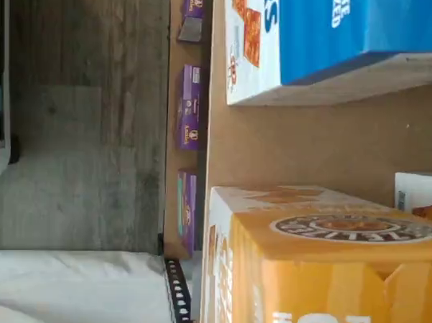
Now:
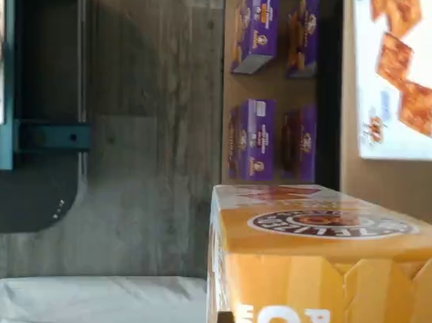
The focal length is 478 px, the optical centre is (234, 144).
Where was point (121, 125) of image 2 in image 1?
[63, 94]
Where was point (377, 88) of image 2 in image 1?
[233, 24]
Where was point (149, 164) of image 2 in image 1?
[93, 135]
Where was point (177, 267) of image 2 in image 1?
[122, 242]
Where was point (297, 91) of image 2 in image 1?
hidden
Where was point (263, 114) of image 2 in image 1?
[198, 80]
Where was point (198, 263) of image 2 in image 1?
[144, 238]
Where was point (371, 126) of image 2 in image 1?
[231, 68]
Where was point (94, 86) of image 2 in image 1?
[34, 53]
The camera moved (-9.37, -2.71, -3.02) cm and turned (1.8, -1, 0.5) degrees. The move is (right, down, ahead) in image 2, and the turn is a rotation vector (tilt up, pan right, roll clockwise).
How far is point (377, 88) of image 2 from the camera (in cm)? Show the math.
In image 1: (233, 24)
Lens distortion: small
Corrected for the turn = (233, 24) rotated by (-1.8, 1, -0.5) degrees = (240, 40)
Shift in x = 240 - 377 = -137 px
Pixels from centre = 240 - 234 = 6 px
Depth = (focal length * move right - pixels from centre * move ahead) / shift = (478 * (-9.37) - 6 * (-3.02)) / (-137) = (-4478.86 - (-18.12)) / (-137) = -4460.74 / (-137) = 32.6 cm
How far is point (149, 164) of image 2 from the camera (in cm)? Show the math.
In image 1: (93, 135)
Lens distortion: small
Corrected for the turn = (93, 135) rotated by (-1.8, 1, -0.5) degrees = (102, 151)
Shift in x = 102 - 149 = -47 px
Pixels from centre = 102 - 234 = -132 px
Depth = (focal length * move right - pixels from centre * move ahead) / shift = (478 * (-9.37) - (-132) * (-3.02)) / (-47) = (-4478.86 - 398.64) / (-47) = -4877.5 / (-47) = 103.8 cm
